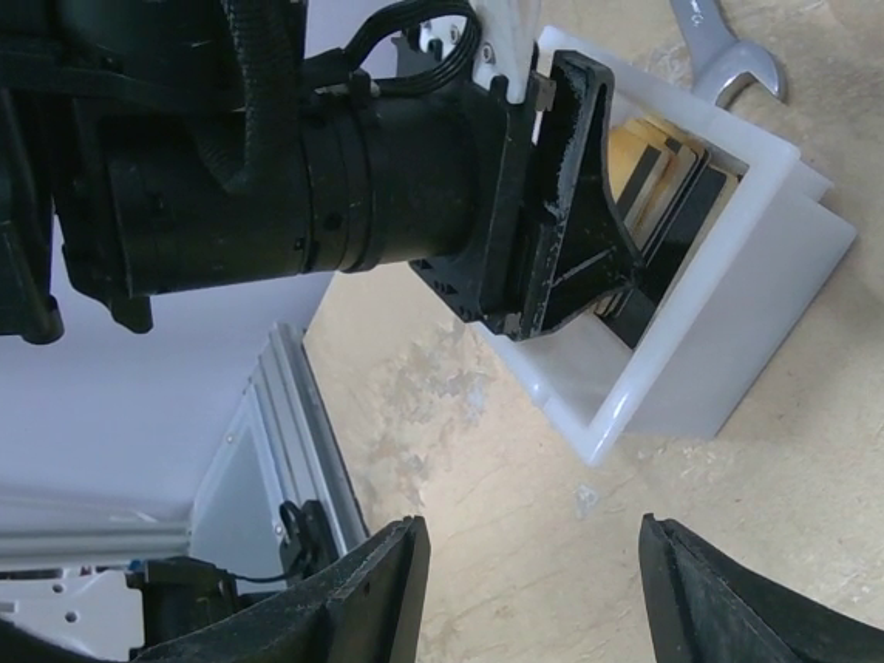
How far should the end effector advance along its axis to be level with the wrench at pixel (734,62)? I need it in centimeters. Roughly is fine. Approx. 22 cm.
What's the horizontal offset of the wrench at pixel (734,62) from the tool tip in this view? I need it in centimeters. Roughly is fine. Just about 9 cm right.
